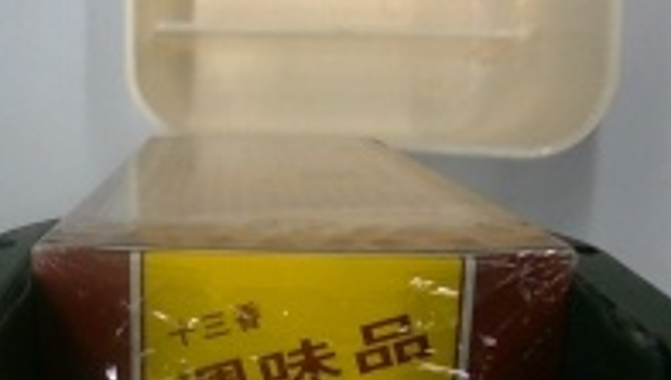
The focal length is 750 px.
Tell me how far into the scene pixel <323, 371> sits, measured from the camera. In cm, please. Tell me briefly.
Approximately 7.4 centimetres.
From this vantage point, how far off is pixel <176, 261>? In cm, please. Tell me briefly.
Depth: 6.9 centimetres.
What's farther from the viewpoint: pixel <607, 90> or pixel <203, 241>? Answer in a sentence.
Pixel <607, 90> is further away.
What distance is pixel <97, 320> from the camera at? In cm, please. Tell me briefly.
Somewhere near 7.1 centimetres.
